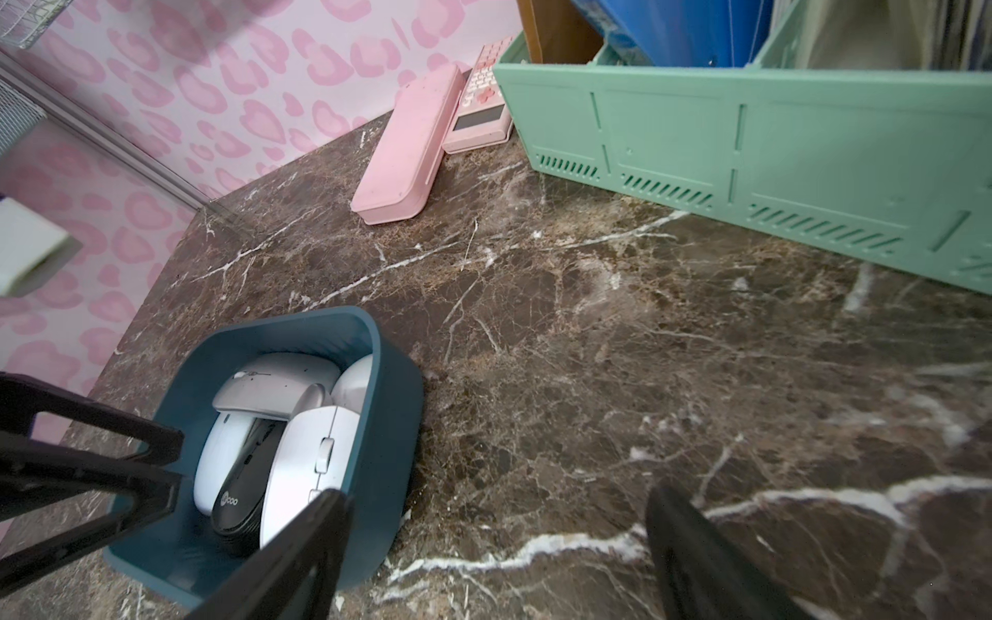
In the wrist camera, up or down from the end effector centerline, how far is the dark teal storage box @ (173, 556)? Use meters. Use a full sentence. To line the gripper up with the dark teal storage box @ (173, 556) in its own frame, it must move 0.166m down.
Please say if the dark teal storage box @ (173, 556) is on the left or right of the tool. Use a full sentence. Relative to the end effector, the dark teal storage box @ (173, 556) falls on the left.
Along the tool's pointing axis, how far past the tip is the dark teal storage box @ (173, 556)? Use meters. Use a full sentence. Along the tool axis, the dark teal storage box @ (173, 556) sits beyond the tool tip by 0.082m.
